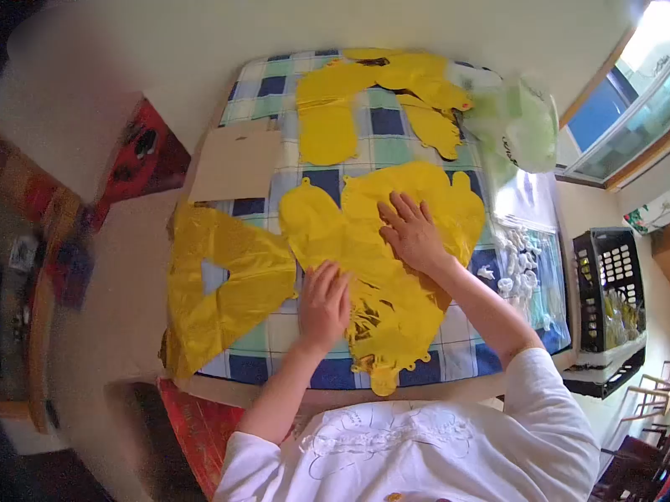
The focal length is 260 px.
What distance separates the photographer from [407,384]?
379 millimetres

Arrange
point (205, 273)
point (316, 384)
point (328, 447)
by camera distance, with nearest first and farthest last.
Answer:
point (328, 447)
point (316, 384)
point (205, 273)

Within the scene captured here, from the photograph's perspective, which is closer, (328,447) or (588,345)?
(328,447)

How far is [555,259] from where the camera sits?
1.404 feet

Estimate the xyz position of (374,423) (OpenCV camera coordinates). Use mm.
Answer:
(53, 253, 313)

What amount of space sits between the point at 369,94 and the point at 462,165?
0.294 metres

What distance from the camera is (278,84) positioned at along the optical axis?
1.919 feet

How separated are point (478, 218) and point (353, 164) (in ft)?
0.889

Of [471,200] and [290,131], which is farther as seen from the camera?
[290,131]

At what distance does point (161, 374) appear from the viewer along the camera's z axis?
0.419 metres

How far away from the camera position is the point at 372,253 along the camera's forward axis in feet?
1.480

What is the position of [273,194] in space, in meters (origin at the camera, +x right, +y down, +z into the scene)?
(-0.119, -0.108, 0.481)

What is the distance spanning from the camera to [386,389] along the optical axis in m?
0.376

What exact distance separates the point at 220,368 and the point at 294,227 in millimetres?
298

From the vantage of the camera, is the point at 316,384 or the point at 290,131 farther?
the point at 290,131

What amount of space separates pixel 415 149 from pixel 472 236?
215mm

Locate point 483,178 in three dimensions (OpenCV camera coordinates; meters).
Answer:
(0.315, -0.156, 0.469)

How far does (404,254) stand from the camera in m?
0.437

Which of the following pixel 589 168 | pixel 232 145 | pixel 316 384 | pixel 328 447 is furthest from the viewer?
pixel 589 168

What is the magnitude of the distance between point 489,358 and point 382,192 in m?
0.378

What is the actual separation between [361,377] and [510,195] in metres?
0.480

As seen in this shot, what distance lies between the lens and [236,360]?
406 mm

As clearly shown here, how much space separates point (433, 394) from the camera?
1.191ft
